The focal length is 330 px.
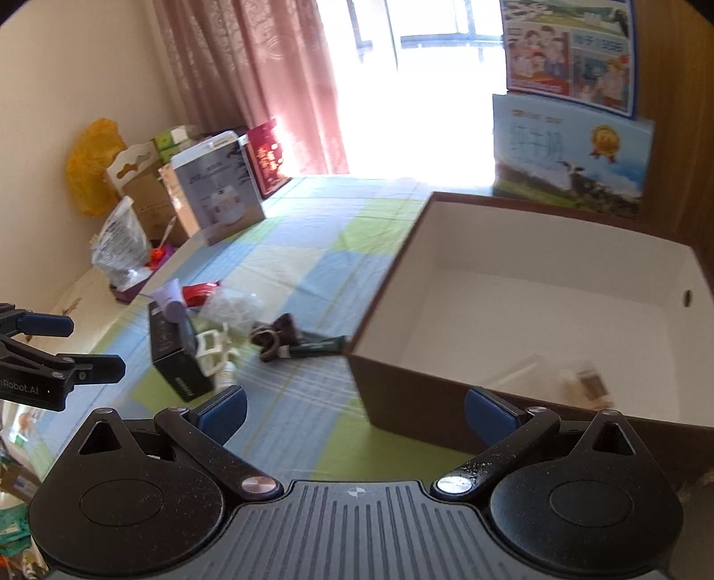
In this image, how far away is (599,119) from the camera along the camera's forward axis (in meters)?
0.334

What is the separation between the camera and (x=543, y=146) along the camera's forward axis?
0.430 m

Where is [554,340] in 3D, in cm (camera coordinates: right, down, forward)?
(22.7, 3.3, 33.4)

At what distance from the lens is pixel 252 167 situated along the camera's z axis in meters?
0.663

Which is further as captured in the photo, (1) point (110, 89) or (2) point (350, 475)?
(1) point (110, 89)

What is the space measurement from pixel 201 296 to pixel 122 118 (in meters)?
1.726

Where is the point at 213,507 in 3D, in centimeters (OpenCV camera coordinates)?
(-2.5, 3.5, 4.8)

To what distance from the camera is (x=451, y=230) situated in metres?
0.401

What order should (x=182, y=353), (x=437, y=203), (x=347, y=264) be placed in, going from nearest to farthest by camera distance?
(x=182, y=353) < (x=437, y=203) < (x=347, y=264)

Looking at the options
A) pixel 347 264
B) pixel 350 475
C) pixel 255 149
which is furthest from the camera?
pixel 255 149

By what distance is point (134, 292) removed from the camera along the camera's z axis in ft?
3.500

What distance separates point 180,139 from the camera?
1.258m

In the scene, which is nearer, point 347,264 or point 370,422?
point 370,422

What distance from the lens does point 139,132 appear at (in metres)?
1.452

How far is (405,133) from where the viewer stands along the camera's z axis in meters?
1.535

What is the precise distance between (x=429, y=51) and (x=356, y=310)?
1.508 meters

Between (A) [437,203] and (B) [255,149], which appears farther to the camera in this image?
(B) [255,149]

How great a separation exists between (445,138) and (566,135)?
129.7 centimetres

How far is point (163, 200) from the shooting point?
1133 mm

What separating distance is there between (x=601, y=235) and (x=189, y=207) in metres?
0.659

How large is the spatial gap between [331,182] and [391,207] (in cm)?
20.8

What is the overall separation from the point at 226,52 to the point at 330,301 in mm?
1641

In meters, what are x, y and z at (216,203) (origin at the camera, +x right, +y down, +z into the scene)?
(-0.266, -0.207, 0.586)
